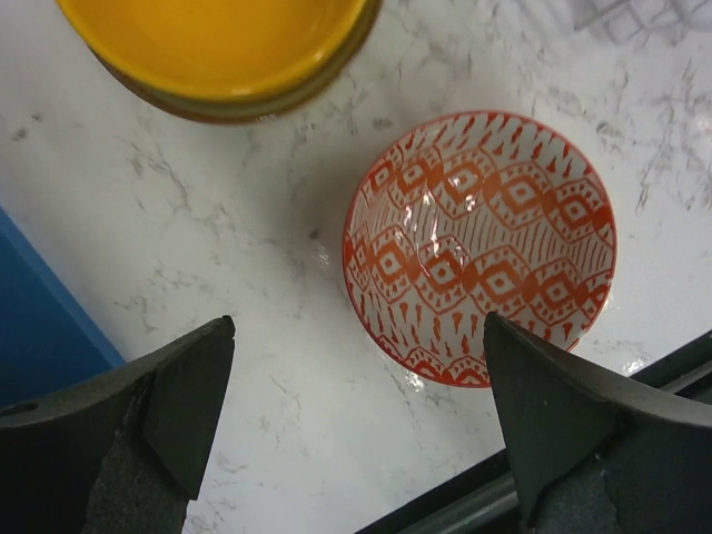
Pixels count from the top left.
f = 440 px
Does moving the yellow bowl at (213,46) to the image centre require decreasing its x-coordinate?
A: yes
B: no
B: no
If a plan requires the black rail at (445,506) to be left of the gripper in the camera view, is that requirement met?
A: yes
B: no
B: no
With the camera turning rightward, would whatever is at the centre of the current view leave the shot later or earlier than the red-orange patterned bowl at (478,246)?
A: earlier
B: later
A: earlier
